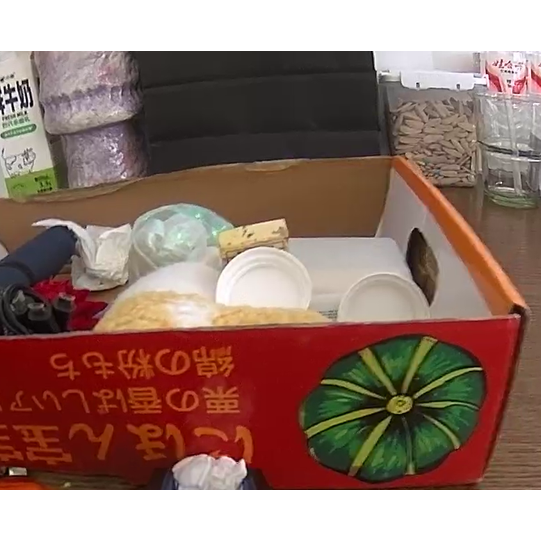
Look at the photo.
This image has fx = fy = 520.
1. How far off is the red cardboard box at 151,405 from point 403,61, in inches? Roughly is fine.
23 in.
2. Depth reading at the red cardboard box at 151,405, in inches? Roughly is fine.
6 in.
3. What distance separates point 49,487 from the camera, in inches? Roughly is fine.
7 in.
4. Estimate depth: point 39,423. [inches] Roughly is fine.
6 in.
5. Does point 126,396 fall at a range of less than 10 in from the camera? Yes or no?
Yes.
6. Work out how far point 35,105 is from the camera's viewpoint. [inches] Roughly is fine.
23 in.
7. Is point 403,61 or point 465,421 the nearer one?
Point 465,421.
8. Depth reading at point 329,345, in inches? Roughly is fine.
6 in.
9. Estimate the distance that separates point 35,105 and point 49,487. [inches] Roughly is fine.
22 in.
